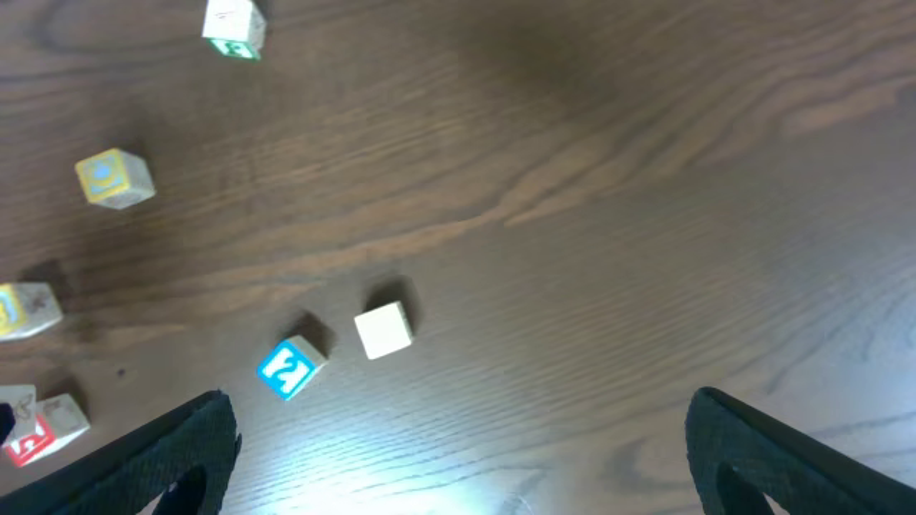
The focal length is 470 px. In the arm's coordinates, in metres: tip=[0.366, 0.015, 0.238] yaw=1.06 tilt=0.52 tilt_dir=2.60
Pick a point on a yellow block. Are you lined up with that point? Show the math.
Yellow block: pixel (103, 169)
Spot straight below the gripper: (449, 335)
Error right in the picture ≈ -0.235 m
Error up in the picture ≈ 0.113 m
Picture right, in the arm's axes = (cos(yaw), sin(yaw)) = (cos(1.06), sin(1.06)) = (0.489, 0.872)
Picture up, in the arm's axes = (-sin(yaw), cos(yaw)) = (-0.872, 0.489)
Move = error right · picture right + error up · picture up = -0.235 · (0.489, 0.872) + 0.113 · (-0.872, 0.489) = (-0.213, -0.150) m
New position = tip + move = (0.366, 0.015) + (-0.213, -0.150) = (0.153, -0.135) m
Length of the move = √((-0.213)² + (-0.150)²) = 0.261 m
Lined up (within 0.02 m)? 0.261 ≥ 0.02, so no
